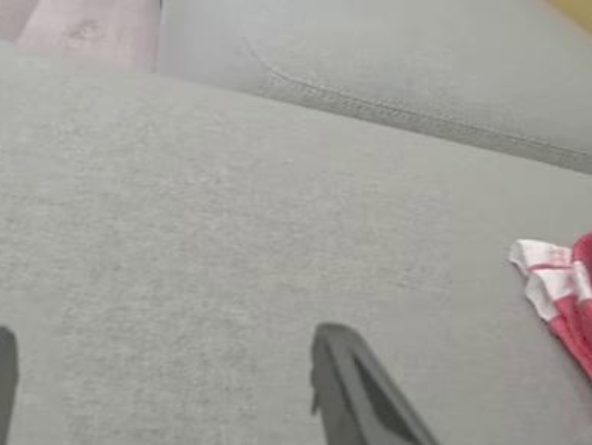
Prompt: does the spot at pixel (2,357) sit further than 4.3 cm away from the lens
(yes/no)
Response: Yes.

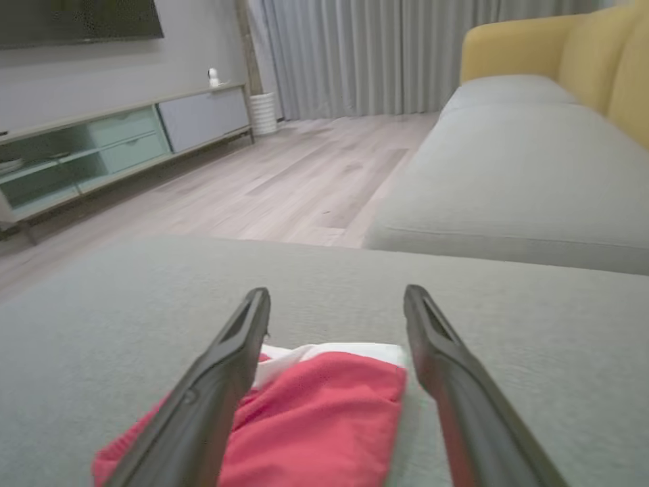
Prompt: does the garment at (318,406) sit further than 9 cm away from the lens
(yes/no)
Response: Yes.

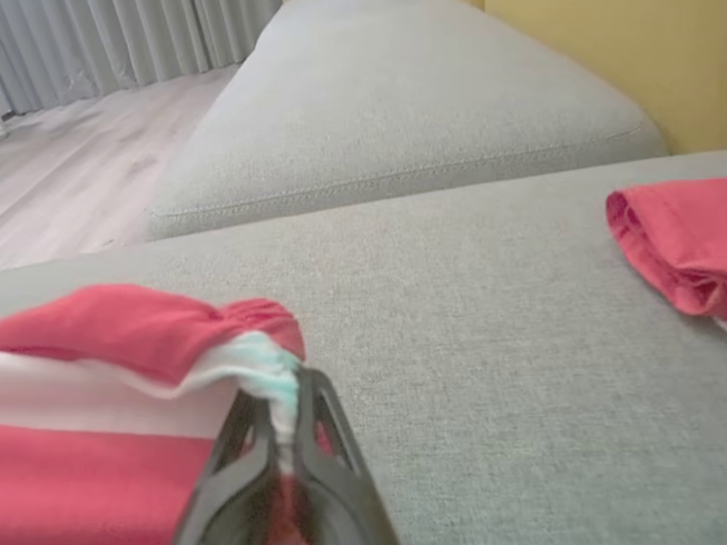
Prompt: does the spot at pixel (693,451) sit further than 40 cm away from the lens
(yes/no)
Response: No.

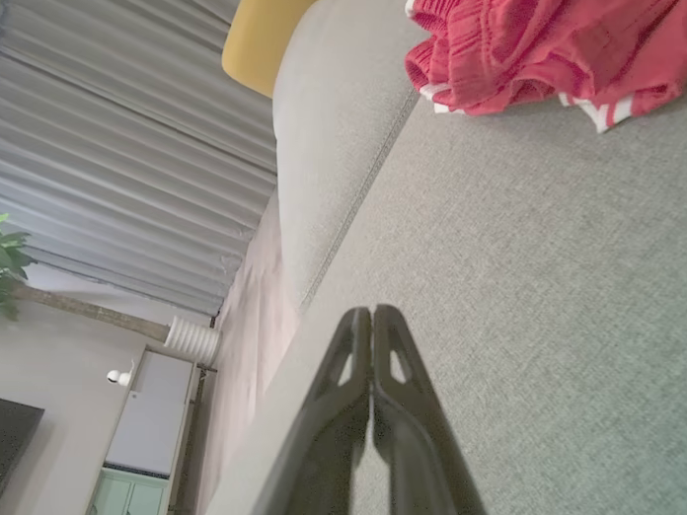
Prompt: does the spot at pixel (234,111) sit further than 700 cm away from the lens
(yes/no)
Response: No.

